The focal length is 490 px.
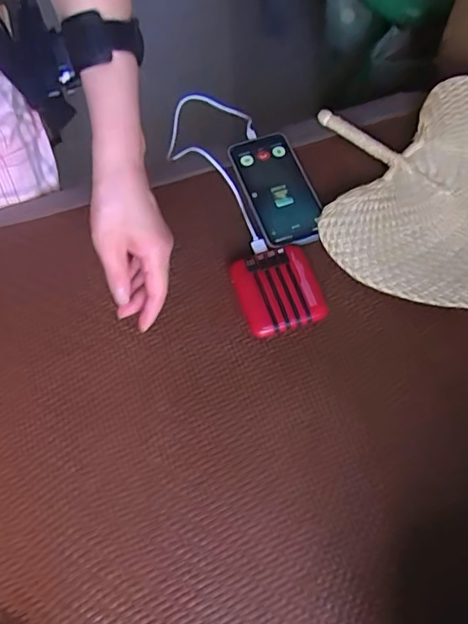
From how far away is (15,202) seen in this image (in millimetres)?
622

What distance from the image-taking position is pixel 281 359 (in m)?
0.507

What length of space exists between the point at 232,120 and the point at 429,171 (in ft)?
0.838

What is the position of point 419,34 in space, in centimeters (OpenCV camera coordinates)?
(35.8, -53.5, 96.0)

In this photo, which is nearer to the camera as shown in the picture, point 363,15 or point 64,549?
point 64,549

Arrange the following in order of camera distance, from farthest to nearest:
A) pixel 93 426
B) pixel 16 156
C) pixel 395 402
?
pixel 16 156
pixel 395 402
pixel 93 426

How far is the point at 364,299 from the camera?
0.537m

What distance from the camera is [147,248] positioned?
0.423 meters

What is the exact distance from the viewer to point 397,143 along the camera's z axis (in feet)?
2.032

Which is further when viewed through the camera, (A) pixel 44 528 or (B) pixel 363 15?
(B) pixel 363 15

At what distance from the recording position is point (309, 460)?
17.80 inches

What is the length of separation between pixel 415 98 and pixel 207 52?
1.823 meters

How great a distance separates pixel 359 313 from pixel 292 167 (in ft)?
0.659

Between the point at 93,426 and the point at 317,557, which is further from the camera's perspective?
the point at 93,426

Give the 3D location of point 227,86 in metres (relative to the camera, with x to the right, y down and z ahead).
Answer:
(-0.029, -0.994, 2.209)

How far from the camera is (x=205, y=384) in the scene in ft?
1.603

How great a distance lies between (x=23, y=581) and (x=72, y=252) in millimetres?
328

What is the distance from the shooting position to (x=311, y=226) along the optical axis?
1.833ft

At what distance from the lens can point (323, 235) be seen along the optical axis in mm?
550

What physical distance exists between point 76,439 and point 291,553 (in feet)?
0.732

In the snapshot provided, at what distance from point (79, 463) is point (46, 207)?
1.131 feet

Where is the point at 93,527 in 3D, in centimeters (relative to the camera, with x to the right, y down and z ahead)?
(-12.2, 18.7, 42.6)

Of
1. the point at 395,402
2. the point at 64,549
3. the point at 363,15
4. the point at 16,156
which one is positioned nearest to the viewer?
the point at 64,549
